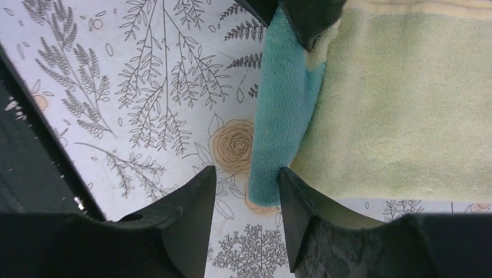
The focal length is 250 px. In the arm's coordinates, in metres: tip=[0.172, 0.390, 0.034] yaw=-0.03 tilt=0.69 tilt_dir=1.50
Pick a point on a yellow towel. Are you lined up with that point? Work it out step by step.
Yellow towel: pixel (406, 116)
Going straight down, the gripper lands at: (246, 158)
Gap right in the image: about 0.104 m
Gap up in the image: about 0.031 m
Image right, in the arm's axes = (cos(yaw), sin(yaw)) = (cos(-0.03), sin(-0.03)) = (1.000, -0.030)
Image up, in the arm's axes = (-sin(yaw), cos(yaw)) = (0.030, 1.000)
Move = gap right * image right + gap up * image up = 0.104 * (1.000, -0.030) + 0.031 * (0.030, 1.000) = (0.105, 0.028) m
New position = tip + move = (0.172, 0.390) + (0.105, 0.028) = (0.277, 0.418) m
Length of the move = sqrt(0.105^2 + 0.028^2) = 0.109 m
Lined up (within 0.02 m)? 0.109 >= 0.02, so no
